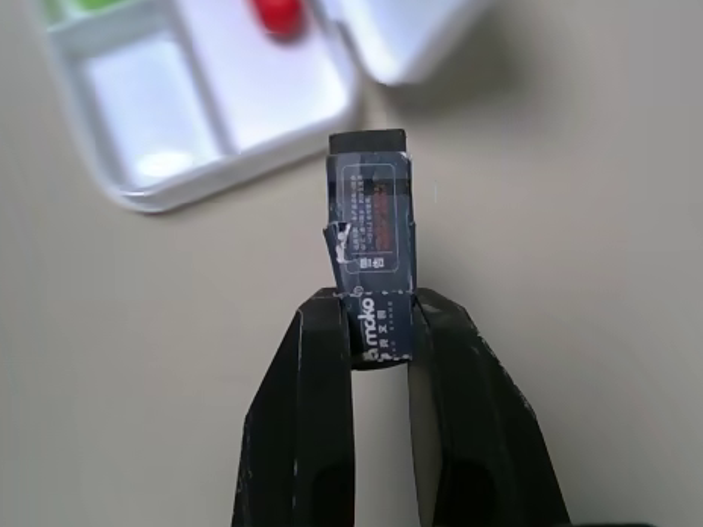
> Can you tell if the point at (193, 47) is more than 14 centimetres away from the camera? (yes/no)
yes
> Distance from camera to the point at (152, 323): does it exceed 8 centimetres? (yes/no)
yes
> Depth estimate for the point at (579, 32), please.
21.3 centimetres
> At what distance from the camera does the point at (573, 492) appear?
18.7 centimetres
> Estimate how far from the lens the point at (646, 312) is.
19.8 centimetres
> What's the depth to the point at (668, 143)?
20.7 centimetres
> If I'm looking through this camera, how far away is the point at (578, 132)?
20.6 centimetres
